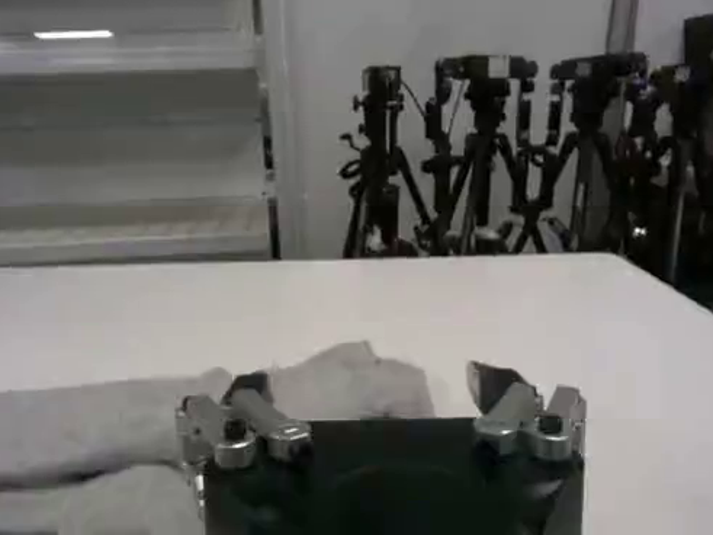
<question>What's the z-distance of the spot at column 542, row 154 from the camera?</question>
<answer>Approximately 130.0 cm.</answer>
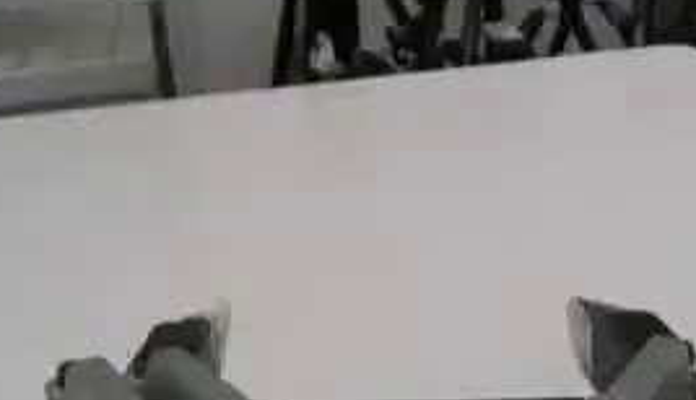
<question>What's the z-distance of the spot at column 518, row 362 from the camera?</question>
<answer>Approximately 37.7 cm.</answer>
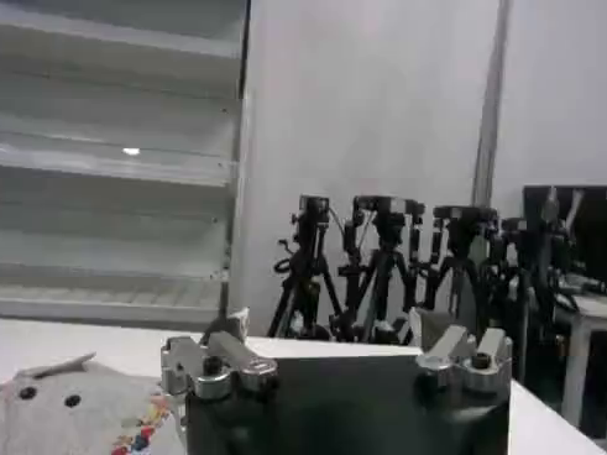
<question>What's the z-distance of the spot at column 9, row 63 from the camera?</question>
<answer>Approximately 138.5 cm.</answer>
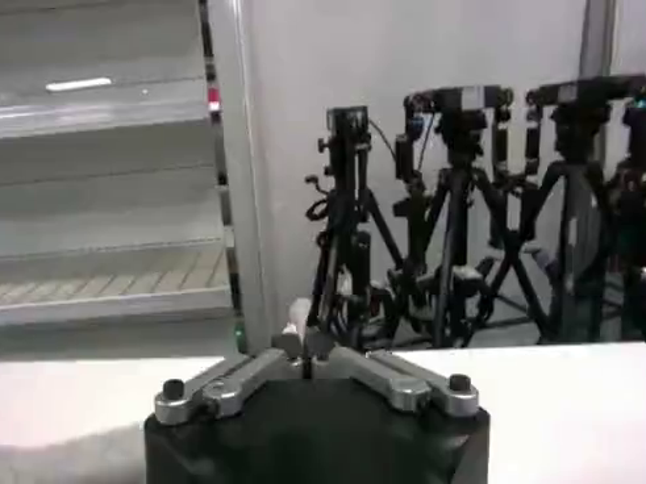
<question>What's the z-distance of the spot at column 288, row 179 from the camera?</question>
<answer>Approximately 135.8 cm.</answer>
